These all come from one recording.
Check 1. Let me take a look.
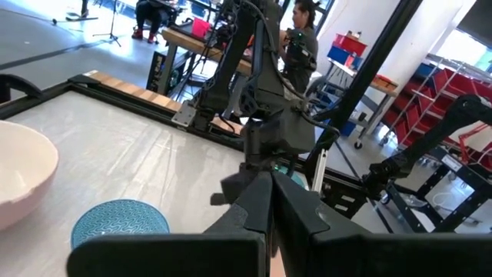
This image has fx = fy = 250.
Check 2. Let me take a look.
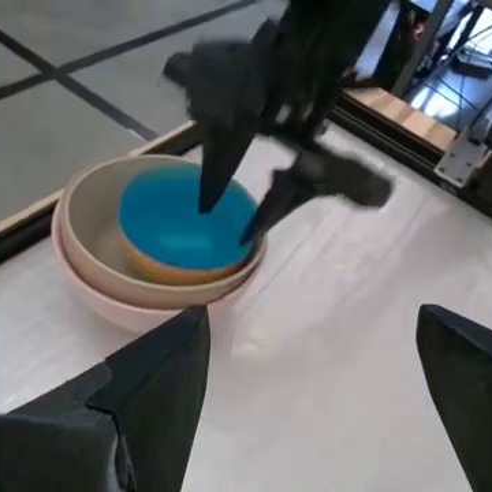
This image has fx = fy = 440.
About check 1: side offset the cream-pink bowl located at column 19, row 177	left by 34 cm
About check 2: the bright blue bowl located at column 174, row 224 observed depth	39 cm
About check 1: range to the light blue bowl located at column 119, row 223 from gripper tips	33 cm
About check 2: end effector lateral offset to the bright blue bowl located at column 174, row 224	left by 10 cm
